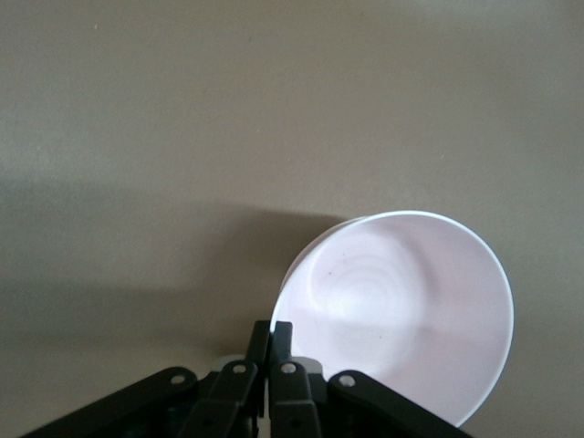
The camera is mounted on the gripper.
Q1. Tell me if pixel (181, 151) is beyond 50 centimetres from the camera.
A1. No.

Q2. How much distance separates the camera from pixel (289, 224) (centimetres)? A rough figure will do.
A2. Pixel (289, 224) sits about 24 centimetres away.

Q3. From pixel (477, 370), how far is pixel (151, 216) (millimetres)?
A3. Around 201 millimetres, point to point.

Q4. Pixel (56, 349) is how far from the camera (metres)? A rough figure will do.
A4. It's about 0.21 metres away.

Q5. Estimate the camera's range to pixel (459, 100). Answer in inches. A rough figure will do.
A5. 10 inches, roughly.

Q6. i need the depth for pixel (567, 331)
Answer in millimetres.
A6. About 281 millimetres from the camera.

